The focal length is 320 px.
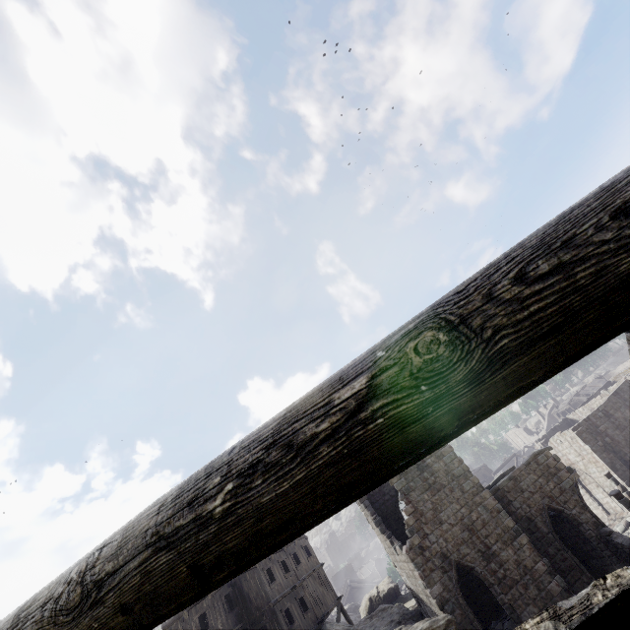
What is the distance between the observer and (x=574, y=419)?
3812 cm

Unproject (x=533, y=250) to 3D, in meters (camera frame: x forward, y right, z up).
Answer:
(1.05, 0.72, 0.21)

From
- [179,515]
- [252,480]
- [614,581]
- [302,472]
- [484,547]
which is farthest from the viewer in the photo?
[484,547]

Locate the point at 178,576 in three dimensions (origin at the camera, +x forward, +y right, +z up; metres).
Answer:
(1.25, -0.54, -1.04)

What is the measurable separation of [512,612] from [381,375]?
22.0m

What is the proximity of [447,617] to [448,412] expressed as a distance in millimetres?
19617

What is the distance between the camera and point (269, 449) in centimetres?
122

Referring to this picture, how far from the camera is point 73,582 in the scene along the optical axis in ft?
4.81

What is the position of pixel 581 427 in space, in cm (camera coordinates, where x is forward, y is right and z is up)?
(2783, 2352, -996)

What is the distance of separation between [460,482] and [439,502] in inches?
69.6

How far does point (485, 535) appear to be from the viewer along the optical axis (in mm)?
17078

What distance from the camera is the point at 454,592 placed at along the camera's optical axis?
15.7 meters

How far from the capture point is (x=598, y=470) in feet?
87.8

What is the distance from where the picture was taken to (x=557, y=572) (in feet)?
55.5

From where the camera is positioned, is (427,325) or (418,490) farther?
(418,490)

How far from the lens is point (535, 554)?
54.2 ft

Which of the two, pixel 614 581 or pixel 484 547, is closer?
pixel 614 581

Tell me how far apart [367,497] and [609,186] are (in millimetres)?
26314

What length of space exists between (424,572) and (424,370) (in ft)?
68.0

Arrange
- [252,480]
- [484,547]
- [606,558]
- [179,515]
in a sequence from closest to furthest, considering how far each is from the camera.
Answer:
[252,480] < [179,515] < [484,547] < [606,558]

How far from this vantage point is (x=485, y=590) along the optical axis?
19891mm

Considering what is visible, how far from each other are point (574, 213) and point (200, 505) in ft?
5.72

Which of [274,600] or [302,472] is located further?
[274,600]
